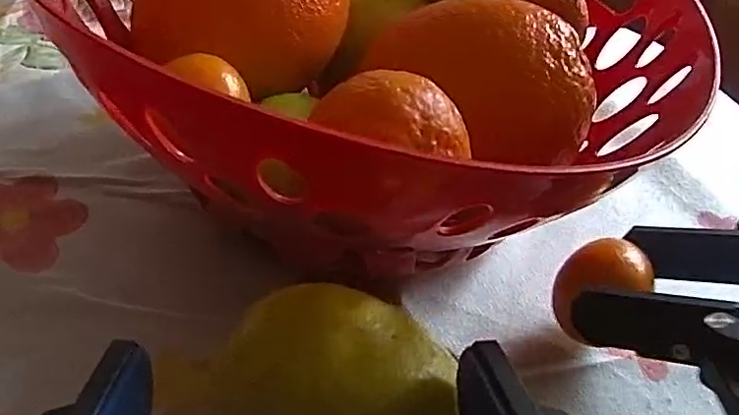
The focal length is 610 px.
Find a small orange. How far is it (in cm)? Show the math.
Location: (386, 106)
Endpoints: (332, 90), (466, 125)
Size in the image = √((466 − 332)² + (125 − 90)²) = 138 px
Physical size ≈ 3.6 cm
Distance = focal length × physical size ÷ size in the image = 610 × 3.6 ÷ 138 = 15.9 cm
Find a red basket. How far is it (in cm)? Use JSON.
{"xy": [341, 204], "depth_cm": 12.6}
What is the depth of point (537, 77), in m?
0.17
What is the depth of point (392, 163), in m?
0.11
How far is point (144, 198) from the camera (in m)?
0.23
